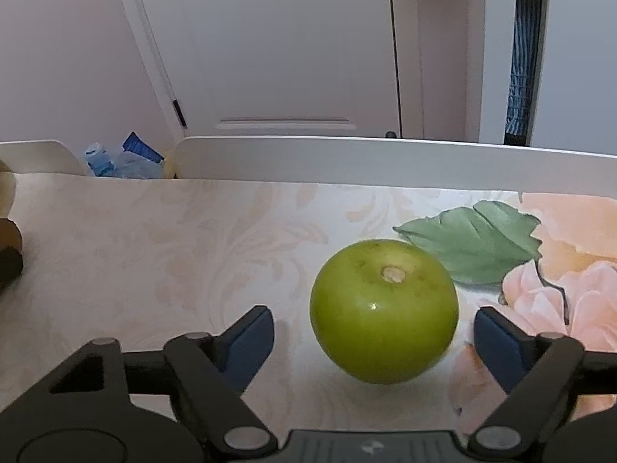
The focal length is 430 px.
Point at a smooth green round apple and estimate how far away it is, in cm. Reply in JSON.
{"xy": [382, 301], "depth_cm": 13.7}
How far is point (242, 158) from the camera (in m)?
0.237
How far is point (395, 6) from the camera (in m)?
0.985
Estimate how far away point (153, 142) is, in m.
1.345
